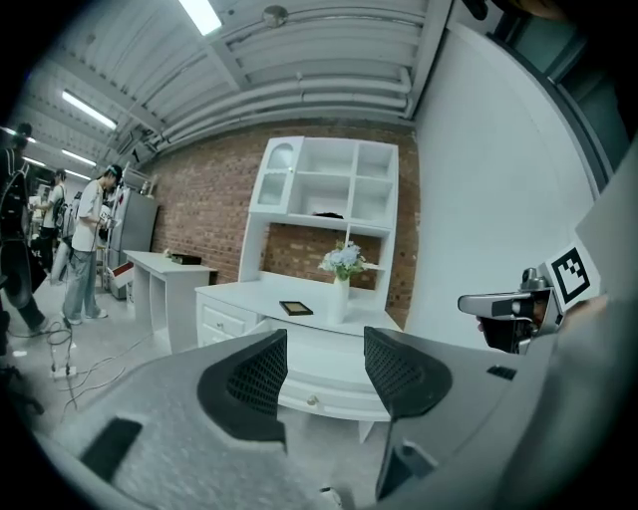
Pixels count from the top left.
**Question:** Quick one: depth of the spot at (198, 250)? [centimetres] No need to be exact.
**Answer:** 141 centimetres.

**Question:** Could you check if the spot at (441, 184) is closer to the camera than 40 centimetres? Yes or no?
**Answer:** No.

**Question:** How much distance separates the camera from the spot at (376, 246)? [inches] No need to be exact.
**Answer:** Depth: 46 inches.

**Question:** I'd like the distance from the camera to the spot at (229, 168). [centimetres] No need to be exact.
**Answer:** Looks like 142 centimetres.

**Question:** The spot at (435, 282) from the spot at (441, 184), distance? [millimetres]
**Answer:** Straight line: 662 millimetres.

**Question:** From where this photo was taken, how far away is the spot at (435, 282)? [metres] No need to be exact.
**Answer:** Roughly 0.82 metres from the viewpoint.

